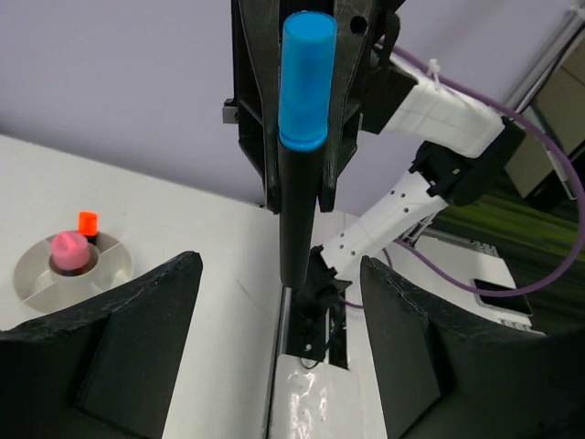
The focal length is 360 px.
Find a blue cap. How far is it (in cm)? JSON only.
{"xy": [309, 32], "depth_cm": 9.8}
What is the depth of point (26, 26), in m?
0.638
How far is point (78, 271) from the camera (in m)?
0.477
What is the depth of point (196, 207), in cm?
78.1
